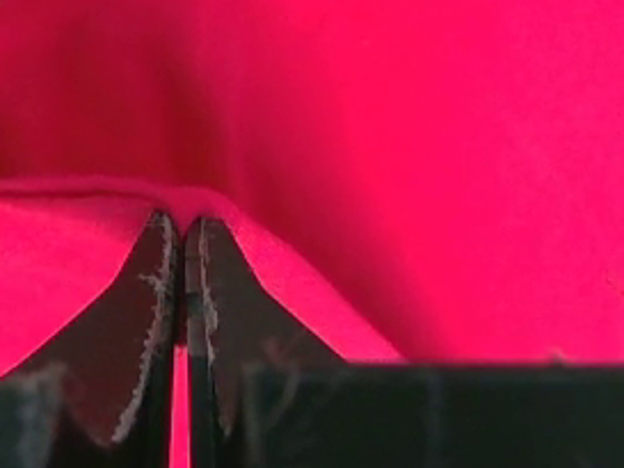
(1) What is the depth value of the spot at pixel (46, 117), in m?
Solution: The camera is 0.217 meters from the spot at pixel (46, 117).
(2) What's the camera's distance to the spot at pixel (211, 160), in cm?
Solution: That's 25.5 centimeters.
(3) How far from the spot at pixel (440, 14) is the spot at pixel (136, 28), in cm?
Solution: About 10.0 centimeters.
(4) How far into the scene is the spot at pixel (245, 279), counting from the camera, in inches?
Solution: Close to 4.5 inches.
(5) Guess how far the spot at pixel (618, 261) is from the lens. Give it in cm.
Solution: Its depth is about 42.5 centimeters.
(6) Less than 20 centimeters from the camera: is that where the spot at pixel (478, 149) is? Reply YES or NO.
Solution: NO
